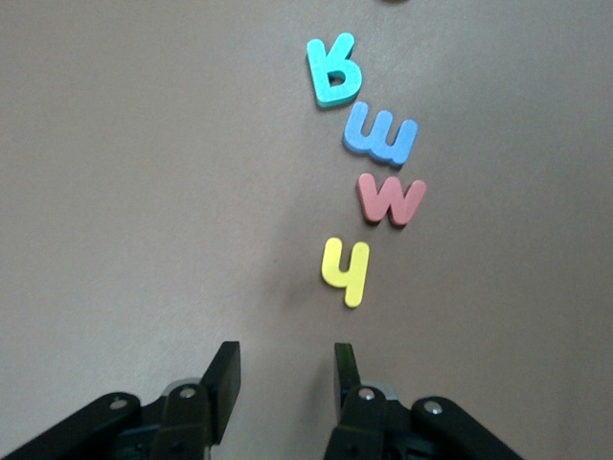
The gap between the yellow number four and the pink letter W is 1.1 centimetres.
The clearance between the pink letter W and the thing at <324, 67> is 3.9 centimetres.
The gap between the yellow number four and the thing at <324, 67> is 7.0 centimetres.
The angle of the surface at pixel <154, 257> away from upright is 90°.
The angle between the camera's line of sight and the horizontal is 89°.
